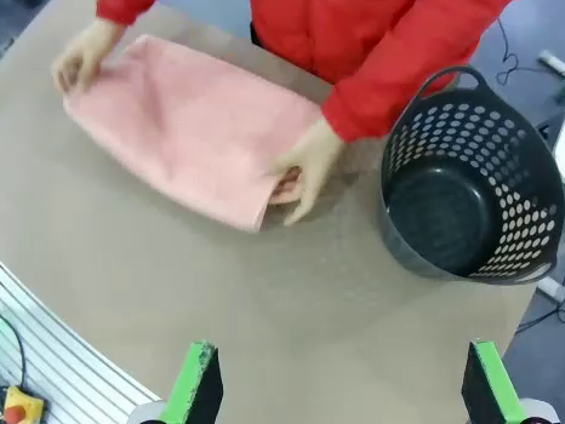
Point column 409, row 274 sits 66 centimetres from the camera.
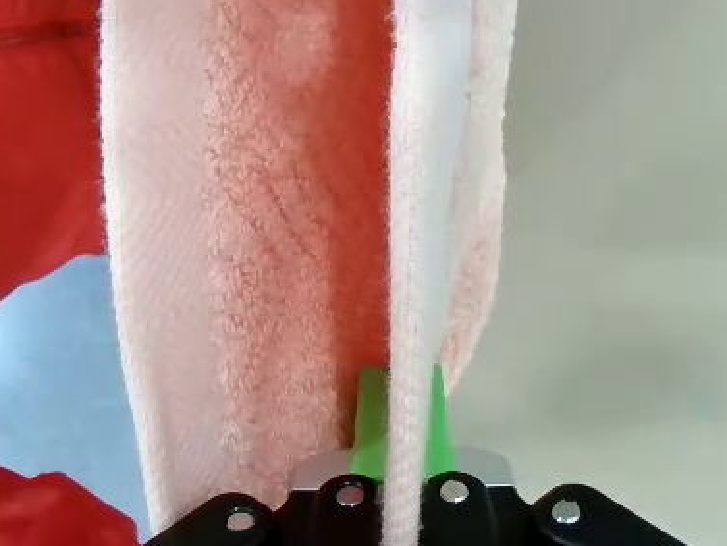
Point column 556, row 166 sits 48 centimetres from the camera.
